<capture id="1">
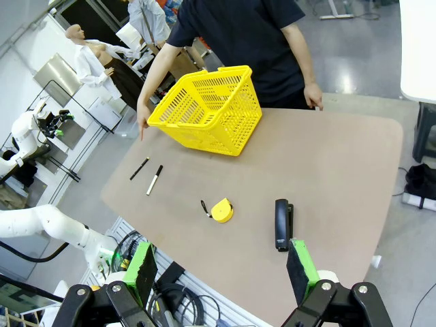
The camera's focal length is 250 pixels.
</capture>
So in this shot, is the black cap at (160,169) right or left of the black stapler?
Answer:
Left.
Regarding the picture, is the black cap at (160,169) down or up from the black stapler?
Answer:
Up.
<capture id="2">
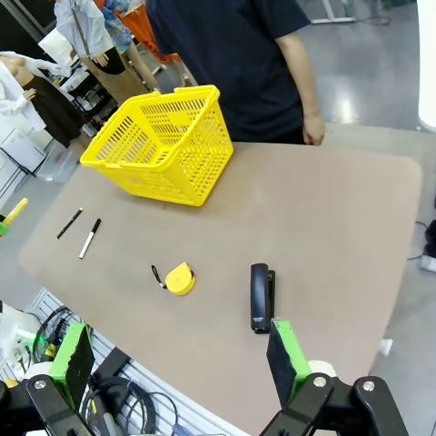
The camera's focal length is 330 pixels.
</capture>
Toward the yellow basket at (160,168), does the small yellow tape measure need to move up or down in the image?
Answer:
Up.
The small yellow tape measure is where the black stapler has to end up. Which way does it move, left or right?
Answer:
Left.
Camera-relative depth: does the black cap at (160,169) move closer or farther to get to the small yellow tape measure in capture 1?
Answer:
Closer.
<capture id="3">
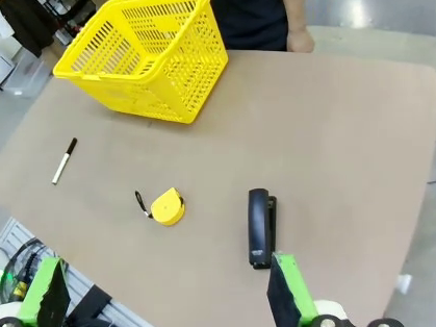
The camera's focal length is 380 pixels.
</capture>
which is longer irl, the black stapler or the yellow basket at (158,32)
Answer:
The yellow basket.
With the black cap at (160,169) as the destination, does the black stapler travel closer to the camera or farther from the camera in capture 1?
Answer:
Farther.
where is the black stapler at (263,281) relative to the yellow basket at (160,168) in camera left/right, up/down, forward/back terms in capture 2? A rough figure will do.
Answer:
18 cm right; 21 cm down; 11 cm back.
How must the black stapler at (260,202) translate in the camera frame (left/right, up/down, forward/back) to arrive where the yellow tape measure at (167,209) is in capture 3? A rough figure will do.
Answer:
14 cm left; 3 cm down; 13 cm forward.
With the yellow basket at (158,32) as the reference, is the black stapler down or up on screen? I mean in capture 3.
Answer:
Down.
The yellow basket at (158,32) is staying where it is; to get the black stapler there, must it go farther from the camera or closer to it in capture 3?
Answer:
Farther.
